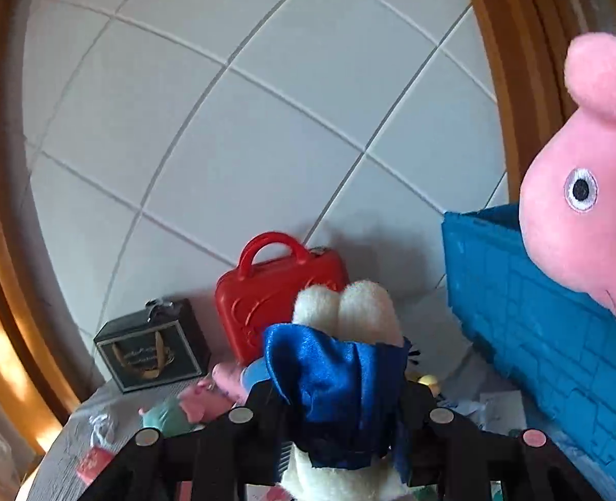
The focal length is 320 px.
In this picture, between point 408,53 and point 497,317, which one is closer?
point 497,317

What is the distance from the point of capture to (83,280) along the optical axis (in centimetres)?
71.8

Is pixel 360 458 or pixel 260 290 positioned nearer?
pixel 360 458

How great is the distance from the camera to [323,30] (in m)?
0.667

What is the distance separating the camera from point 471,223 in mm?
442

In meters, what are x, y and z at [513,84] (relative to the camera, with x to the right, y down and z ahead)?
(0.554, -0.484, 0.650)

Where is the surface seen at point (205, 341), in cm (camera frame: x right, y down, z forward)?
(-28.5, 24.4, 80.8)

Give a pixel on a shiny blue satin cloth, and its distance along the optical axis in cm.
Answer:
(339, 385), 7.9 cm

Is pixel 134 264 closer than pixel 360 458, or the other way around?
pixel 360 458

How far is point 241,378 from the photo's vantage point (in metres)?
0.546

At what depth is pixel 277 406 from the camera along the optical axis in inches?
3.16

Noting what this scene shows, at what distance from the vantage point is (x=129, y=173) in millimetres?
684

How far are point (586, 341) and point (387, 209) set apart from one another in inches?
24.48

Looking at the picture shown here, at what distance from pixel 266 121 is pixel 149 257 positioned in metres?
0.446

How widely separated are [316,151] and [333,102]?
135 millimetres

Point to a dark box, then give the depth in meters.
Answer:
[152,344], 0.670 meters

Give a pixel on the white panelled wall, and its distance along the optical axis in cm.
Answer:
(237, 108), 69.2 cm

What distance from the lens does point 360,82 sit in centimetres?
71.6

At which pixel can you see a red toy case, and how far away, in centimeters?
(278,293), 63.1 centimeters

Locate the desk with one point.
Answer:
(52, 483)

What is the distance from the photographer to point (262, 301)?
629 mm

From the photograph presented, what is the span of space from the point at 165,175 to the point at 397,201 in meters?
0.598

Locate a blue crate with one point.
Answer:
(533, 339)
